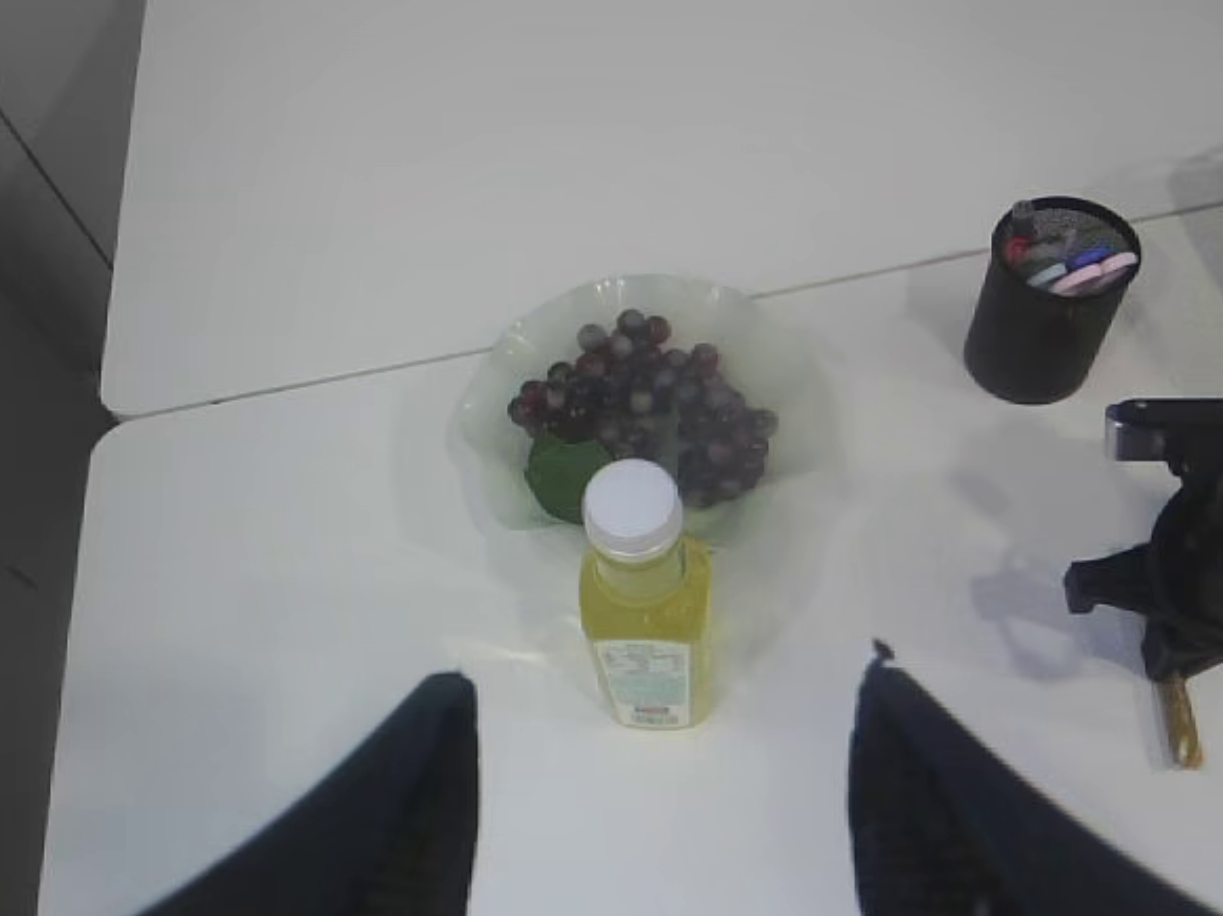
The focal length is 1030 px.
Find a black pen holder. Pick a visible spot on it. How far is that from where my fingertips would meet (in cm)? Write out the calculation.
Where the fingertips would meet: at (664, 742), depth ≈ 12.0 cm
Black pen holder: at (1051, 302), depth ≈ 58.8 cm
Ahead = object depth - fingertip depth = 58.8 - 12.0 = 46.8 cm
Right of the fingertips ≈ 22.7 cm
Down from the fingertips ≈ -12.6 cm
Distance = √(ahead² + right² + down²) = √(46.8² + 22.7² + (-12.6)²) = 53.5 cm
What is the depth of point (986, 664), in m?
0.58
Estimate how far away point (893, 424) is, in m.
0.67
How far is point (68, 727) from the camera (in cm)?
60.5
